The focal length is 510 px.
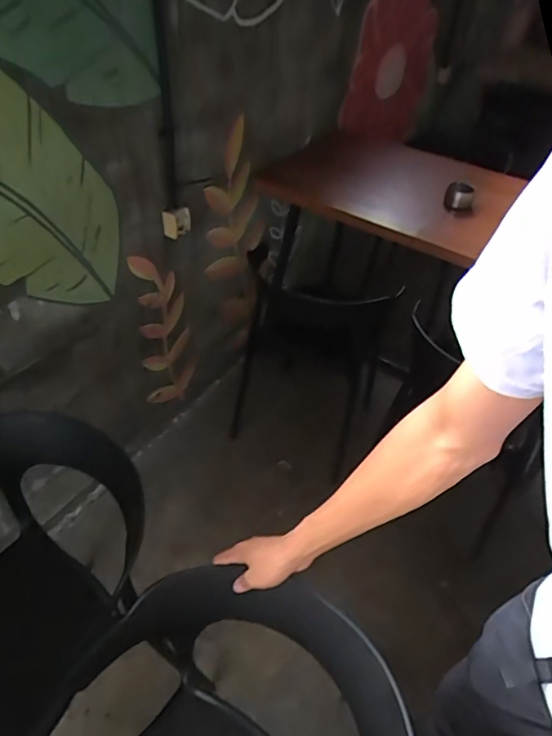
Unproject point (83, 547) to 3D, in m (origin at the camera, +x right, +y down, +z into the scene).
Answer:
(-0.546, 0.509, 1.441)

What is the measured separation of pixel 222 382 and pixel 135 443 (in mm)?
455

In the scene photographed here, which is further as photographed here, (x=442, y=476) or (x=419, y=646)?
(x=419, y=646)

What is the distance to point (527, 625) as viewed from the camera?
62.2 centimetres

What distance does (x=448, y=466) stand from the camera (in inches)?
19.87

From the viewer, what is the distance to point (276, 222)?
76.73 inches

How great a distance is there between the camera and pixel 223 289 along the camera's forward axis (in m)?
1.826

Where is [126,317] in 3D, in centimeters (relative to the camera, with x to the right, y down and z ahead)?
(-41.3, -13.8, 139.8)

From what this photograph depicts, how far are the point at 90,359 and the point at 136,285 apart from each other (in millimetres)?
235

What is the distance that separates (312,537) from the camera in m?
0.616

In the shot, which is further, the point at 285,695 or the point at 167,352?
the point at 167,352

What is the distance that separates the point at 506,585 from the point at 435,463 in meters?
1.088

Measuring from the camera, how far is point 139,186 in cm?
120.8

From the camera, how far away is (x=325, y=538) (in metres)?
0.610

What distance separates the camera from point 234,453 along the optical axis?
1740 mm

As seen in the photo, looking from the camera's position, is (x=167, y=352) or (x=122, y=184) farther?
(x=167, y=352)

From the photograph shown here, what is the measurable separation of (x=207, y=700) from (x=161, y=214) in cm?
109.3

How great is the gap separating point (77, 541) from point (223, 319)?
890mm

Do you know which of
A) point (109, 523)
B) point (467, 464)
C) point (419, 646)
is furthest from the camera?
point (109, 523)

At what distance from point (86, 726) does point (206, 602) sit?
0.673m

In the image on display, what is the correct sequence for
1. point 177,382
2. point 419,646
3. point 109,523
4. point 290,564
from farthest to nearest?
point 177,382 > point 109,523 > point 419,646 > point 290,564

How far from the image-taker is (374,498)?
565 millimetres

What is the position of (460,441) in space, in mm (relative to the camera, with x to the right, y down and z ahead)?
(177, 71, 484)
